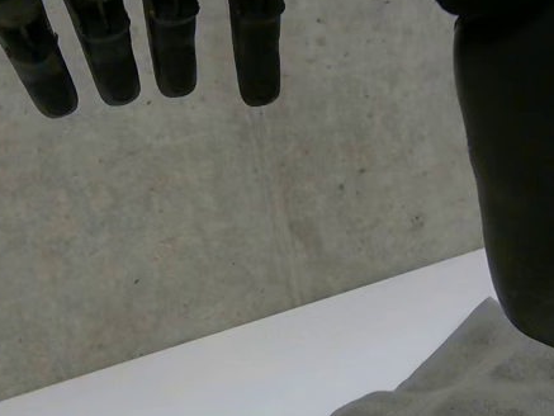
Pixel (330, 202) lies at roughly 718 mm from the camera.
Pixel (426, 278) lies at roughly 720 mm from the camera.
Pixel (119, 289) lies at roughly 638 mm from the camera.
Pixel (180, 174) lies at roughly 650 mm from the camera.
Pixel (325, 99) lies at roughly 704 mm from the camera.
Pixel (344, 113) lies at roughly 714 mm from the camera.
